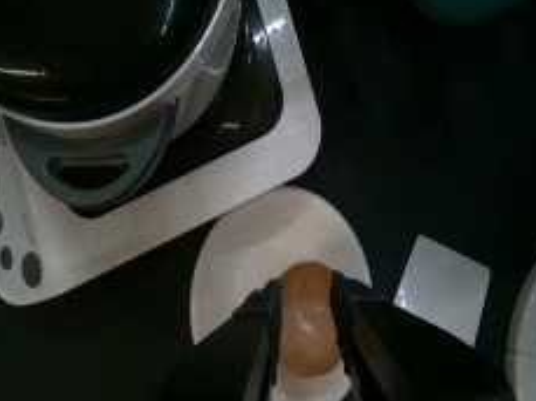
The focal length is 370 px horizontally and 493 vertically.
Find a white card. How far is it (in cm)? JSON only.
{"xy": [441, 287], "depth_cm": 27.6}
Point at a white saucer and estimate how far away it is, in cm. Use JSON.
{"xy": [246, 280], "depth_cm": 26.5}
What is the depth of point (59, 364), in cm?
25.8
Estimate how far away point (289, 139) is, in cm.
24.0
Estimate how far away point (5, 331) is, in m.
0.26
